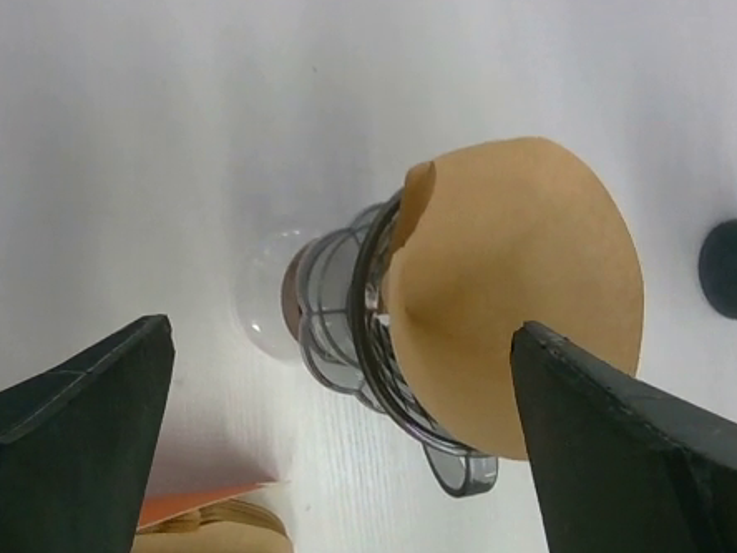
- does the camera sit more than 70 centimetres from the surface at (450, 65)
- no
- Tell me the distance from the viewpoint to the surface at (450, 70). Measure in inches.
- approximately 18.8 inches
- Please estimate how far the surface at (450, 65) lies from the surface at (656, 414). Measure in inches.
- approximately 16.6 inches
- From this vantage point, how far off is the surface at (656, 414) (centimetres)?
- approximately 9.3 centimetres
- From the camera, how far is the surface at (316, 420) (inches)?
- approximately 16.8 inches
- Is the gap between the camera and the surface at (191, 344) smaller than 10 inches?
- no
